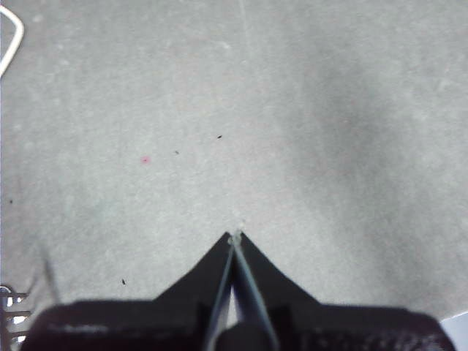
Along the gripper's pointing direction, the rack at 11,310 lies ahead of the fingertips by 145 mm.
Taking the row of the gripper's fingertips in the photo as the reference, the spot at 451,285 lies below it.
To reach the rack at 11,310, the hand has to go left.
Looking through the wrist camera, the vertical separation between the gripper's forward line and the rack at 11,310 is 176 mm down.
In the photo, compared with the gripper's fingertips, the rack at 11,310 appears lower.
